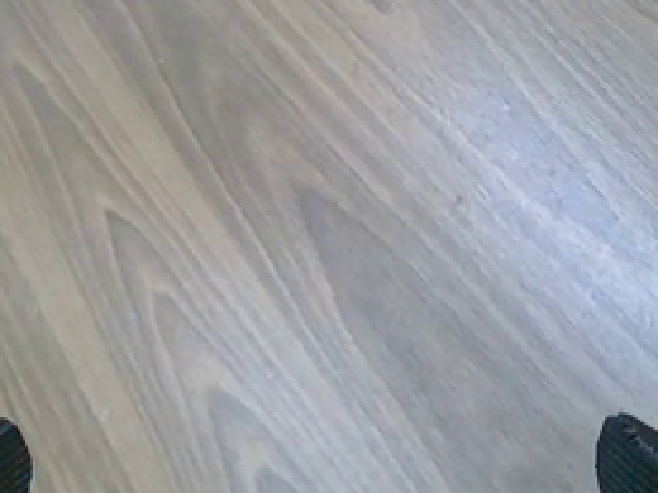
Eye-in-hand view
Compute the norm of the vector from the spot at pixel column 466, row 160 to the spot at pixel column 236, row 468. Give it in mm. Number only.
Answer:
127
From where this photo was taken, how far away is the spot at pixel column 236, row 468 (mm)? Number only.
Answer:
326
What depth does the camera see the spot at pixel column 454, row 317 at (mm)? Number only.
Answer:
309
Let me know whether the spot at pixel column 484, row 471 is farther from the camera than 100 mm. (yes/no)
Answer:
Yes.
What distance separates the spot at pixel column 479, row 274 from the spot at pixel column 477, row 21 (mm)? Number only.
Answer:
91
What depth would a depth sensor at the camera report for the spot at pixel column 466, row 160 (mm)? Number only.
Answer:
326
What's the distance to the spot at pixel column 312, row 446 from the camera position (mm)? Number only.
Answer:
317
